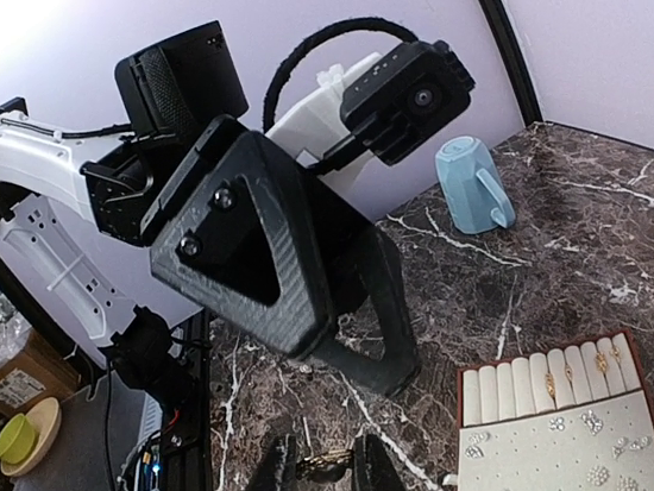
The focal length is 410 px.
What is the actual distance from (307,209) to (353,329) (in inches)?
14.89

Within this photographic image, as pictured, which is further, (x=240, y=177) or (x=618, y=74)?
(x=618, y=74)

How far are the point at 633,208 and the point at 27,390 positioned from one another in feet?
3.506

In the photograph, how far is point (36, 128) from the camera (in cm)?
29.0

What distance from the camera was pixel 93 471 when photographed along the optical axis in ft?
1.544

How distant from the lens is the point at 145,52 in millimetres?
181

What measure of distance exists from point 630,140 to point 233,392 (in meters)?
0.693

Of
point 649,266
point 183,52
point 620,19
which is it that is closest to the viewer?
point 183,52

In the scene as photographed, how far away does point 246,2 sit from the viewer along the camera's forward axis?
0.534m

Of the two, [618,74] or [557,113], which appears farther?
[557,113]

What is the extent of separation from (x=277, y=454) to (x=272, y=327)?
0.034 metres

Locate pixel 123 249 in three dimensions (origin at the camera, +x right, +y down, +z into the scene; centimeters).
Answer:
(-35.1, 0.6, 64.3)

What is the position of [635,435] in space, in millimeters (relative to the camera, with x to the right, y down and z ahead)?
(212, 130, 203)

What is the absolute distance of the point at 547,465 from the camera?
226 millimetres

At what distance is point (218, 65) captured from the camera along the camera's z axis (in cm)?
20.2

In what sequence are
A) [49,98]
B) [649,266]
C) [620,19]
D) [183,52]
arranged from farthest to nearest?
[49,98], [620,19], [649,266], [183,52]

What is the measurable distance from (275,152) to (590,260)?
384 millimetres

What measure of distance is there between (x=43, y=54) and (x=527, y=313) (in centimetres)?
73.6

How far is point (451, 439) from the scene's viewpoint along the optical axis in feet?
1.012

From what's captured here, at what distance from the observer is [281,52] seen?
0.578 m

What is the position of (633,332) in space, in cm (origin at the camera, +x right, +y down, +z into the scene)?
(27.0, 7.6, 28.4)

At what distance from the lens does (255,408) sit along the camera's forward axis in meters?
0.452

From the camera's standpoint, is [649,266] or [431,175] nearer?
[649,266]
